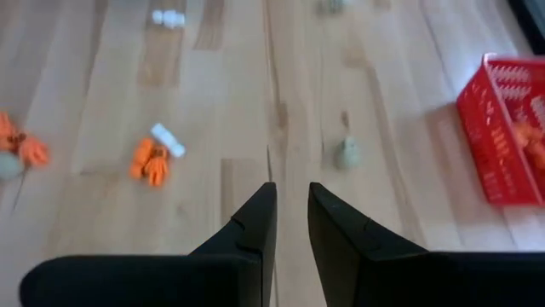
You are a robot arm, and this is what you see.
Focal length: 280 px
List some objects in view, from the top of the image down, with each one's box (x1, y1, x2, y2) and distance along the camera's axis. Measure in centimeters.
- small white toy: [152, 10, 185, 29]; 30.4 cm
- red plastic basket: [456, 54, 545, 206]; 31.0 cm
- small white toy: [151, 123, 186, 158]; 24.8 cm
- orange toy: [15, 133, 49, 166]; 23.1 cm
- small white toy: [336, 136, 360, 169]; 26.4 cm
- orange toy: [129, 138, 155, 179]; 23.9 cm
- orange toy: [144, 146, 169, 187]; 23.9 cm

